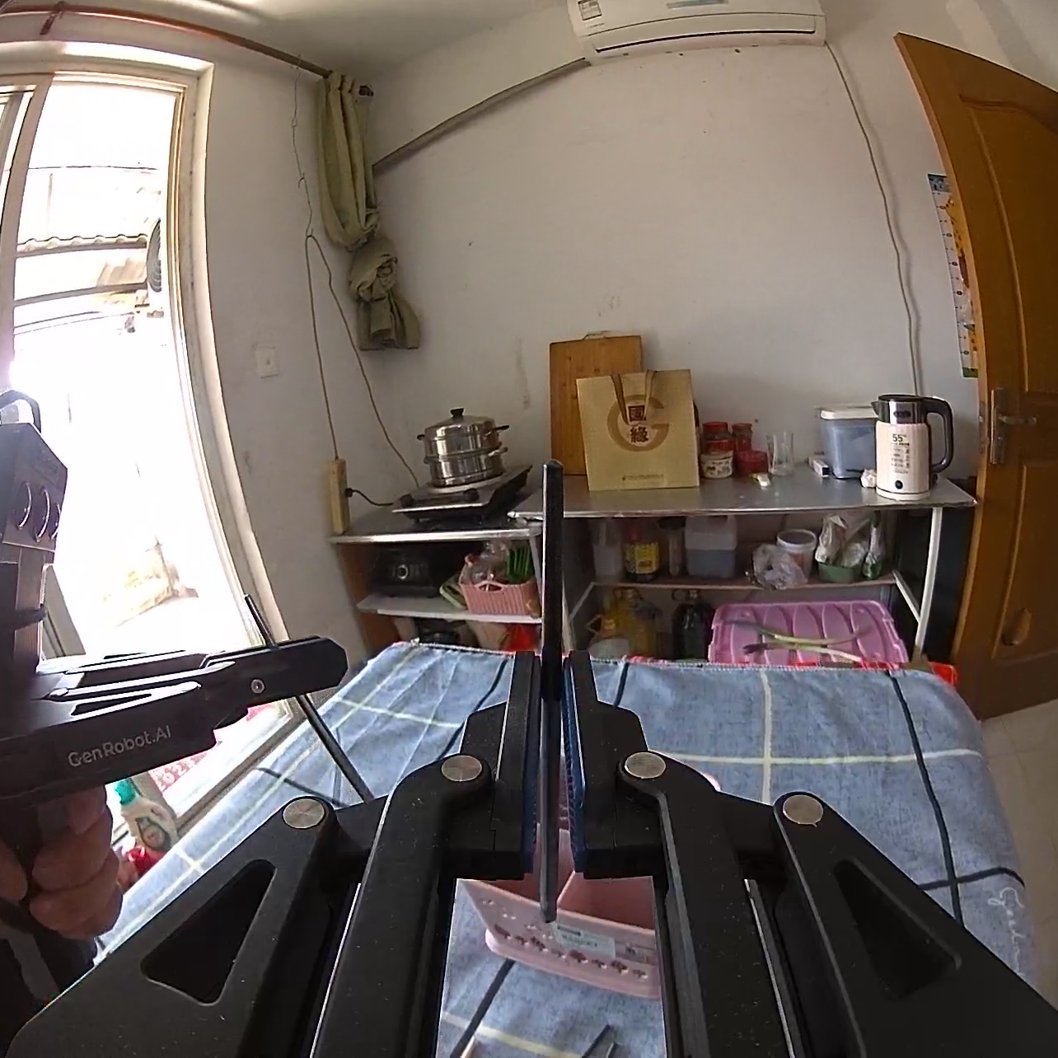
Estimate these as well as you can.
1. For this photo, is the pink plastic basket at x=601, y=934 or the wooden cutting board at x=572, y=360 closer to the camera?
the pink plastic basket
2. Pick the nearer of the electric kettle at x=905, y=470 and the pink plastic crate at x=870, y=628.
the electric kettle
